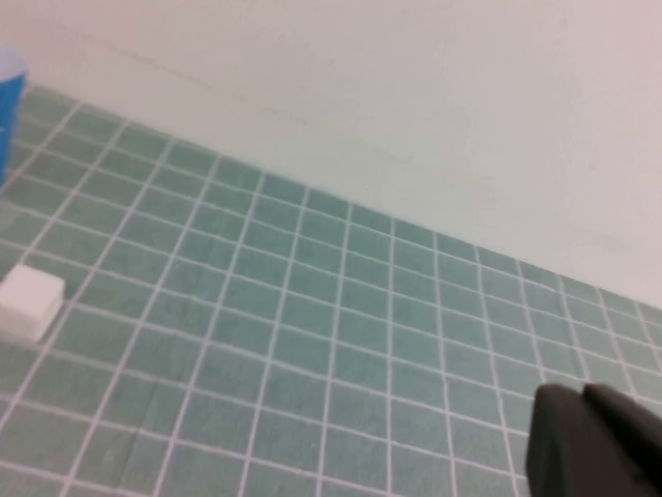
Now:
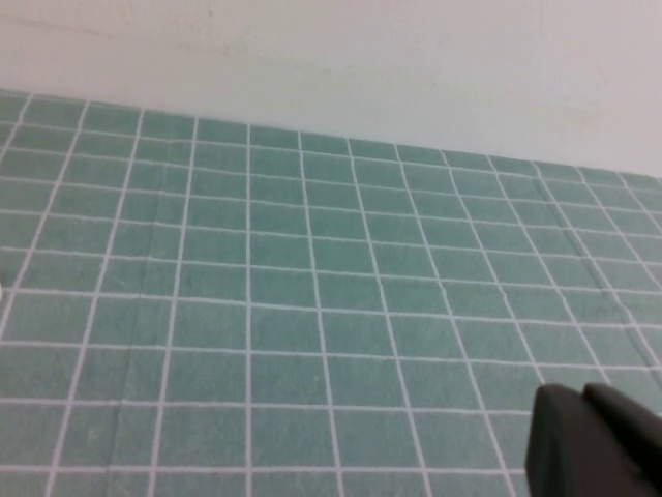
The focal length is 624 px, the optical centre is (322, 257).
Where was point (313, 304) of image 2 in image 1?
[326, 373]
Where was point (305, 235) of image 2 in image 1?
[334, 304]
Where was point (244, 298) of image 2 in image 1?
[266, 354]
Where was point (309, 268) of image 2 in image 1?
[330, 337]
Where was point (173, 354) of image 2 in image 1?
[193, 394]
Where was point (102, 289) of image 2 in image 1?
[147, 318]
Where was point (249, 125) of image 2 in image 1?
[308, 188]
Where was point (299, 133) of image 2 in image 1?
[350, 203]
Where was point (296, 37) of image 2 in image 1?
[366, 121]
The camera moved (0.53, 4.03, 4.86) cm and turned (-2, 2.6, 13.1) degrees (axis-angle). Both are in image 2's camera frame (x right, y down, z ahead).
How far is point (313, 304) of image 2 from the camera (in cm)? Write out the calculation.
In image 1: (326, 373)
Lens distortion: small
Without the rotation = (326, 373) rotated by (2, -2.6, -13.1) degrees = (322, 350)
Shift in y = 350 − 304 = 46 px
Pixels from centre = 350 − 257 = 93 px
Depth = (focal length × move down − pixels from centre × move ahead) ÷ shift = (624 × 4.03 − 93 × 4.86) ÷ 46 = (2514.72 − 451.98) ÷ 46 = 2062.74 ÷ 46 = 44.8 cm
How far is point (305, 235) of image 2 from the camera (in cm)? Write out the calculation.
In image 1: (334, 304)
Lens distortion: small
Without the rotation = (334, 304) rotated by (2, -2.6, -13.1) degrees = (314, 282)
Shift in y = 282 − 235 = 47 px
Pixels from centre = 282 − 257 = 25 px
Depth = (focal length × move down − pixels from centre × move ahead) ÷ shift = (624 × 4.03 − 25 × 4.86) ÷ 47 = (2514.72 − 121.5) ÷ 47 = 2393.22 ÷ 47 = 50.9 cm
